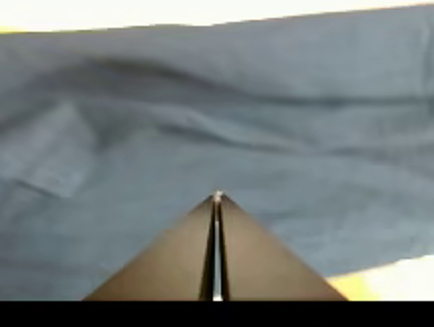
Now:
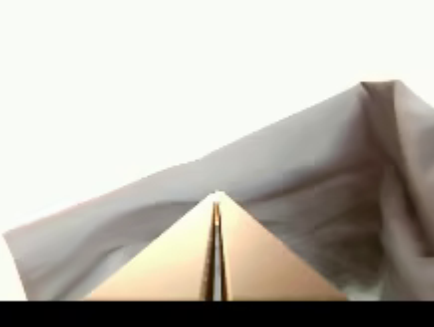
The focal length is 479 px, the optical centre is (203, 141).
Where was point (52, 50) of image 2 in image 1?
out of view
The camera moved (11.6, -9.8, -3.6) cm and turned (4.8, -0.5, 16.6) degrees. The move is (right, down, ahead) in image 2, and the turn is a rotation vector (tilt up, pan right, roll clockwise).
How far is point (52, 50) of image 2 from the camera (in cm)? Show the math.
In image 1: out of view, so can't triangulate
Depth by eye: about 31.4 cm
